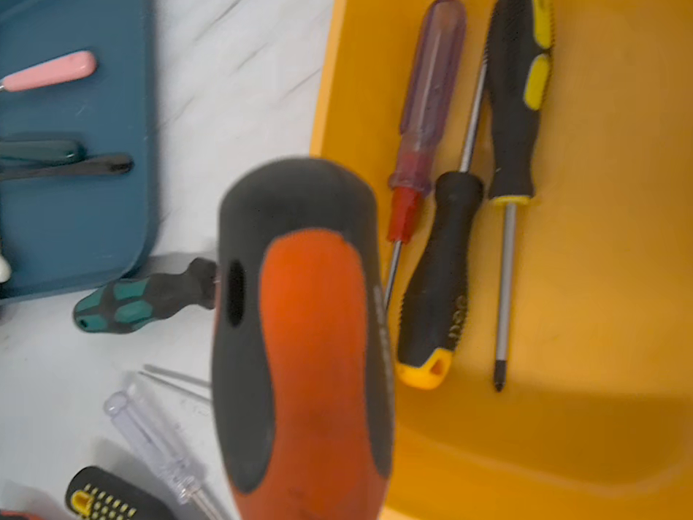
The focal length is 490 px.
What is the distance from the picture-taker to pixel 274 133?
0.917 feet

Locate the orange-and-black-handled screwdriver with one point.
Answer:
(306, 348)

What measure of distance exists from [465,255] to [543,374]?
0.185 ft

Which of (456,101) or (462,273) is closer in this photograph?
(462,273)

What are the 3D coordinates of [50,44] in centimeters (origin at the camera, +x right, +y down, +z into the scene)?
(-22.0, -14.6, 36.4)

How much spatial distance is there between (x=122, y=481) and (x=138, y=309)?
9.7cm

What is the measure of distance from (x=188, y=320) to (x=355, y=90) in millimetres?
157

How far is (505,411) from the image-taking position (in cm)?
20.9

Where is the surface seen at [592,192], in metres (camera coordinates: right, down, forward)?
(0.099, -0.024, 0.212)

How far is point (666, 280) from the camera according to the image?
19.7 centimetres

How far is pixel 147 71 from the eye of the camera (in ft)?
1.01

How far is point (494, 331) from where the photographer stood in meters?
0.22

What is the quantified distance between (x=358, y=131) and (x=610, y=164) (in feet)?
0.34

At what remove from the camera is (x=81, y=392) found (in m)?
0.31

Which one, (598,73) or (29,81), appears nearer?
(598,73)

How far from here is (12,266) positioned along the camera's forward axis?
0.35m

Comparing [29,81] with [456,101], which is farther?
[29,81]

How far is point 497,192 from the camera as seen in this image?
21.0 cm
